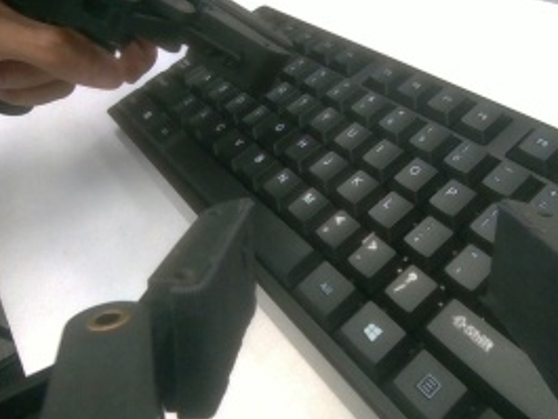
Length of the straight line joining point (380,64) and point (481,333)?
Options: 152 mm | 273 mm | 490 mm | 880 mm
152 mm
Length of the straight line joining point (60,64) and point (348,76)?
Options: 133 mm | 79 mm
133 mm
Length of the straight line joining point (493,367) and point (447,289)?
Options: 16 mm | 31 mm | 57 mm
31 mm
